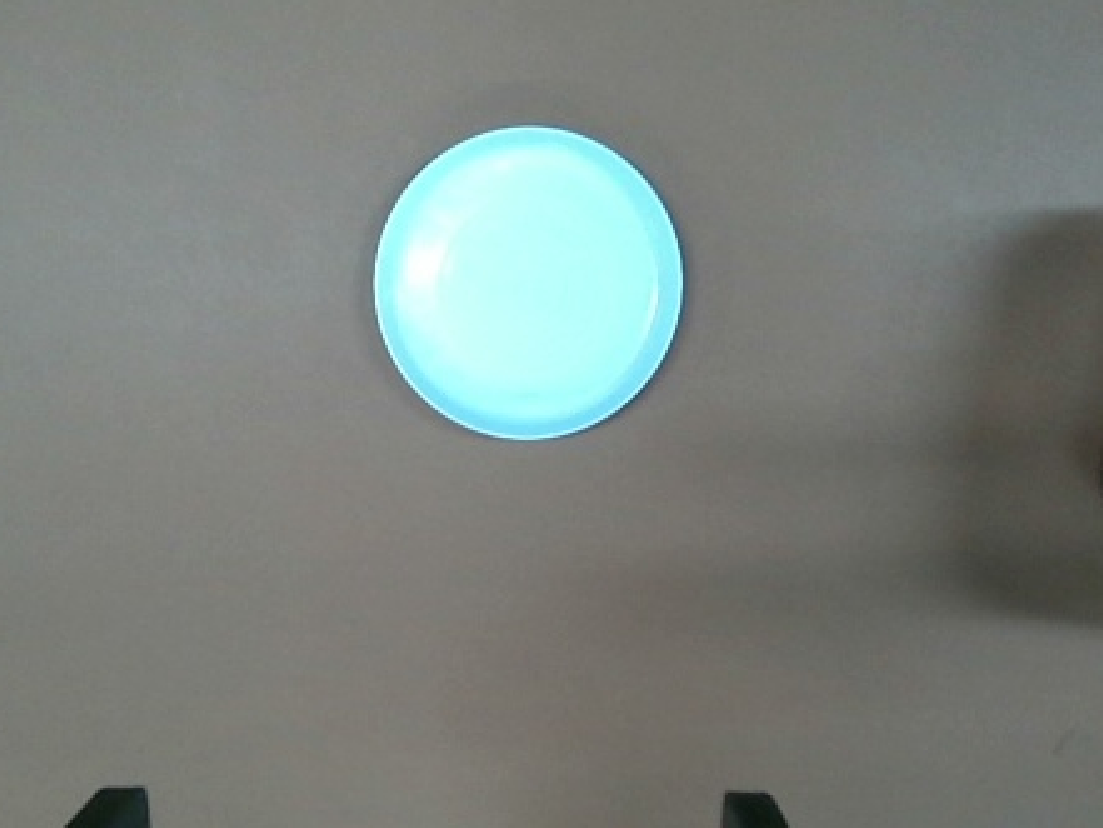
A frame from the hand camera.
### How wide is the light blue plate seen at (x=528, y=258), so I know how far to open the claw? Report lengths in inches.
7.2

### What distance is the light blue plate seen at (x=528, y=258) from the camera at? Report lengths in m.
0.592

